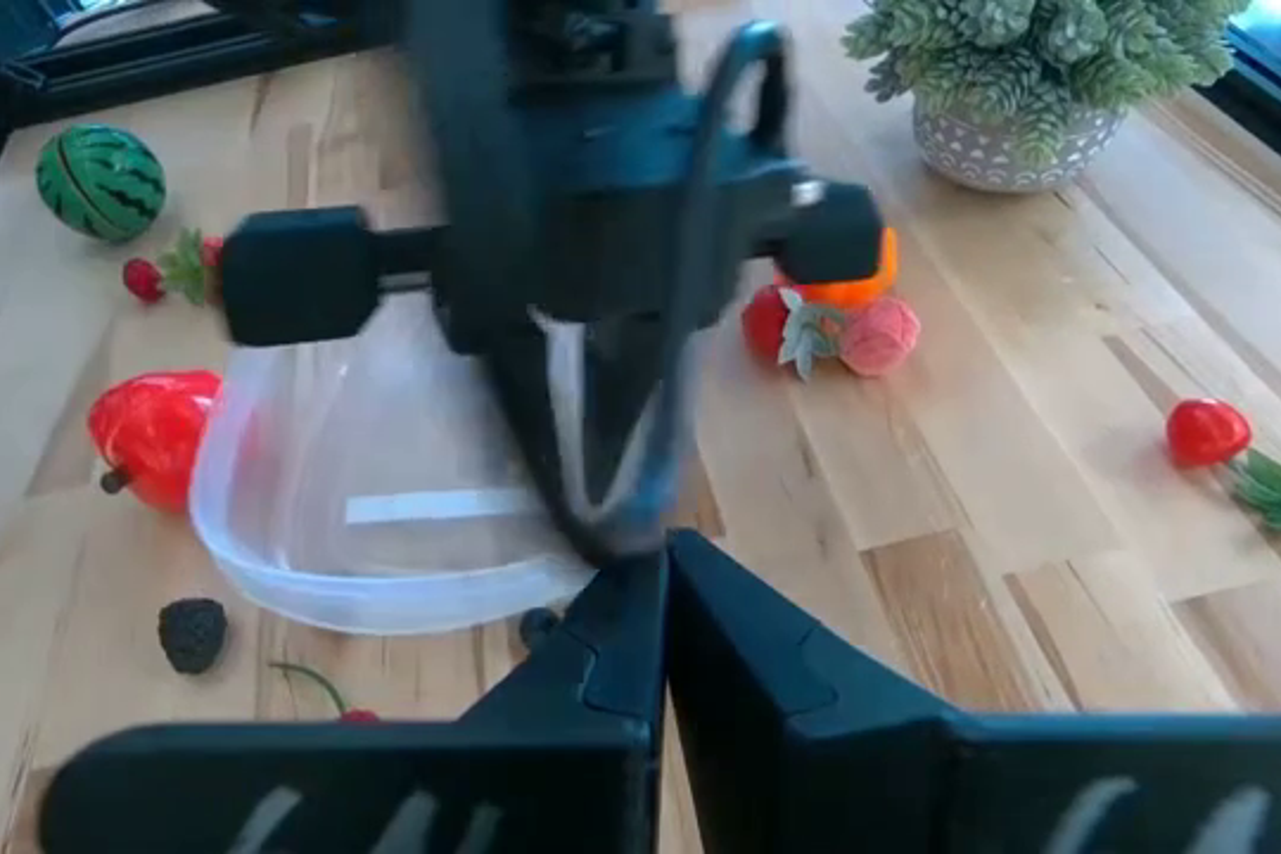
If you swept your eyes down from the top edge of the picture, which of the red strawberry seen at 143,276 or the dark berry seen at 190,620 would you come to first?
the red strawberry
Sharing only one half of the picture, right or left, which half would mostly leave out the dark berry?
right
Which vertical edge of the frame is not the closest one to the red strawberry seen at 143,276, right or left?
right
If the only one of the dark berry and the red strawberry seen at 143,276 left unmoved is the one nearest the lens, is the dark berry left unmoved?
yes
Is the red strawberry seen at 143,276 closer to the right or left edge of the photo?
left
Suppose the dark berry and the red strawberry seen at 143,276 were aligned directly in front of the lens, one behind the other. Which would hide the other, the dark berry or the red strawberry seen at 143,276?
the dark berry
